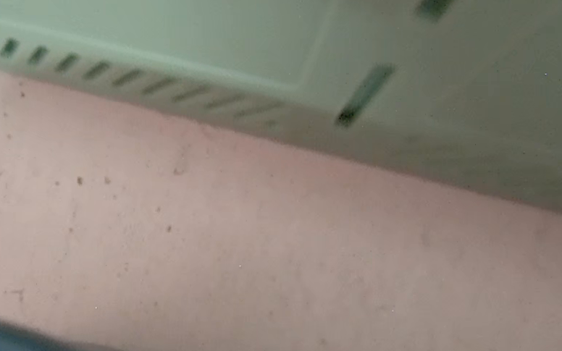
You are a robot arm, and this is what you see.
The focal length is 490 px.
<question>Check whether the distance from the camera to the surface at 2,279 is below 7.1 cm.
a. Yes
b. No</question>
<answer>b</answer>
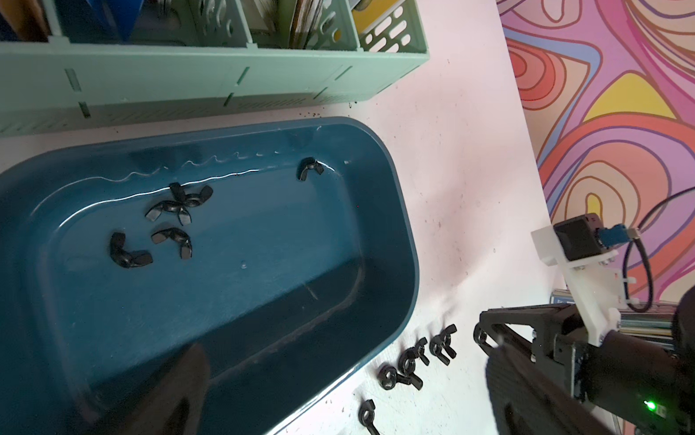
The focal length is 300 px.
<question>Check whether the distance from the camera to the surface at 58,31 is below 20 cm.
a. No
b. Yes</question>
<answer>b</answer>
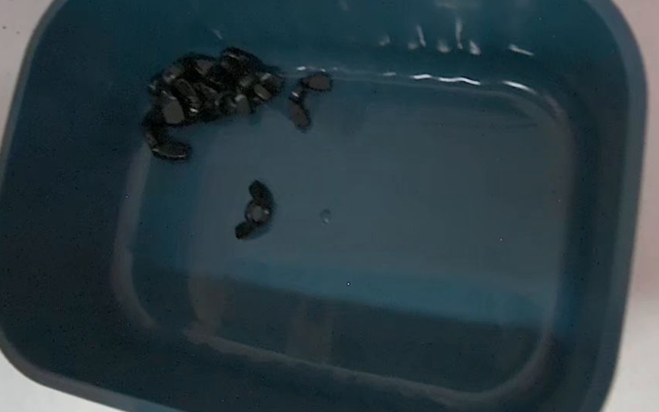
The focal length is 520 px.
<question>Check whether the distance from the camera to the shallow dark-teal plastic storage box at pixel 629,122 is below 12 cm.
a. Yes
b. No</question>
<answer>b</answer>
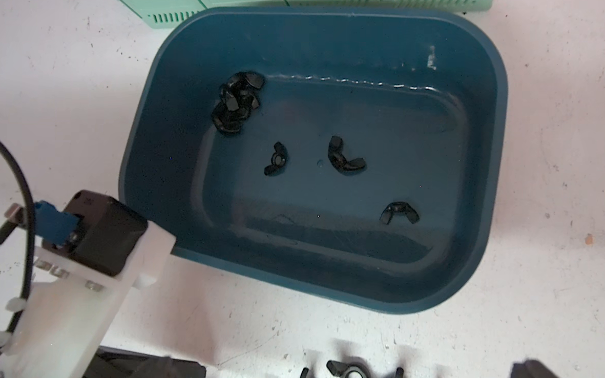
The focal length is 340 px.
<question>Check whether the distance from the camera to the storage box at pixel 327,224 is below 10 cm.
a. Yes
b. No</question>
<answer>b</answer>
